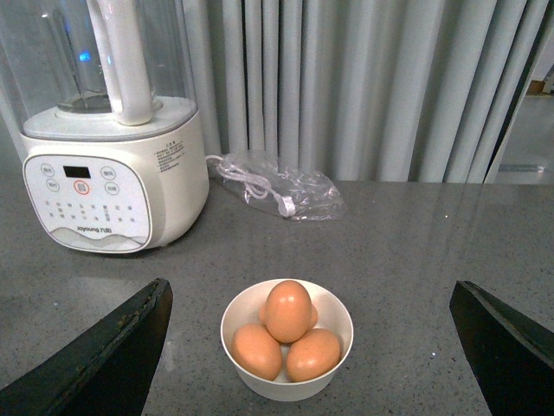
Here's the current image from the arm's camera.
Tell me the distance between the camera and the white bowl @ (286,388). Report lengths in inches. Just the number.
10.5
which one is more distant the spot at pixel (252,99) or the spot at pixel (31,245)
spot at pixel (252,99)
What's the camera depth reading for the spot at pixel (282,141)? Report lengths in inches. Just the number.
25.6
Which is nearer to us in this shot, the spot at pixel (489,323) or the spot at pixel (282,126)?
spot at pixel (489,323)
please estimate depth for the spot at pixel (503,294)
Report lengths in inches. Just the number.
16.1
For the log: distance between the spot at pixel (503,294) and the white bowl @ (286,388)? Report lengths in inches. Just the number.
11.9
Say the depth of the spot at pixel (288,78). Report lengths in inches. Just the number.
22.8
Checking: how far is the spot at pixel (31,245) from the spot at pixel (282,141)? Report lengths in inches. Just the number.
17.1
